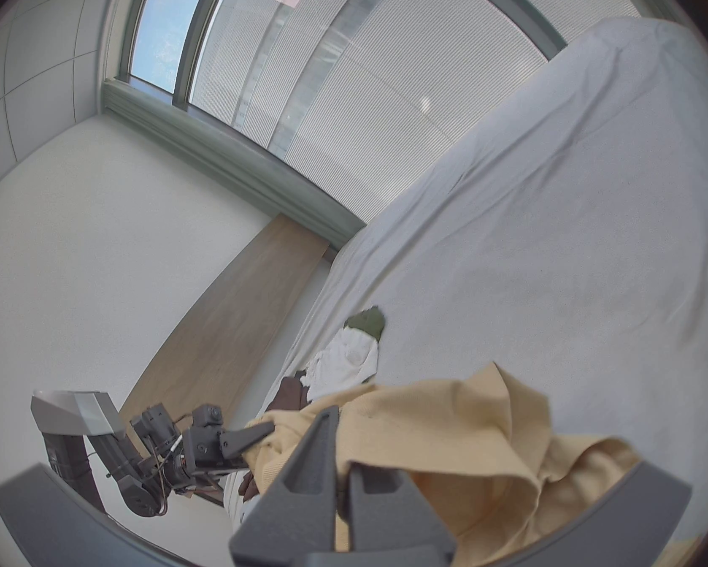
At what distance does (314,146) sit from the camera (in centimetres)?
114.7

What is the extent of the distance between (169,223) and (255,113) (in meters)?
0.830

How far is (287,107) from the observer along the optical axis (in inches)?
39.79

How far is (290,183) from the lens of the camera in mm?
1168

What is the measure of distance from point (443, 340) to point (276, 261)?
1.050 m

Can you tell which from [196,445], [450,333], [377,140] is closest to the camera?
[196,445]

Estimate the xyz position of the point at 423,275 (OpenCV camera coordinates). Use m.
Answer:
(0.139, -0.016, 0.426)

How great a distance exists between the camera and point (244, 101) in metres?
1.015

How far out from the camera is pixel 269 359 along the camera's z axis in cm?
91.6

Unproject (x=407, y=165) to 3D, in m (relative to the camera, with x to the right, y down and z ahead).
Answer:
(0.291, -0.629, 1.079)

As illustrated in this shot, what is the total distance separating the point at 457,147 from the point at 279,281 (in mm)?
1024

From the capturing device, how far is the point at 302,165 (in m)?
1.249

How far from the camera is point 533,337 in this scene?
0.590 ft

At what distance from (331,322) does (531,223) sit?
59.5cm

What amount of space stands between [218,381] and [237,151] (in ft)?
4.004

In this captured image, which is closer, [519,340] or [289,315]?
[519,340]

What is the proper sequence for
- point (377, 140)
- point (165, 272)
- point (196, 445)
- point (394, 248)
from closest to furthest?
point (196, 445) < point (394, 248) < point (165, 272) < point (377, 140)

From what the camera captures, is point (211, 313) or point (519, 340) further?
point (211, 313)

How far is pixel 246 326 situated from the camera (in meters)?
0.907

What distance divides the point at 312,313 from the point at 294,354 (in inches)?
9.16

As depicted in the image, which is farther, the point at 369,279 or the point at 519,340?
the point at 369,279

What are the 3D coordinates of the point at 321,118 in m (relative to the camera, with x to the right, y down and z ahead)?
(-0.163, -0.904, 1.026)

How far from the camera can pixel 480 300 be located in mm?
270
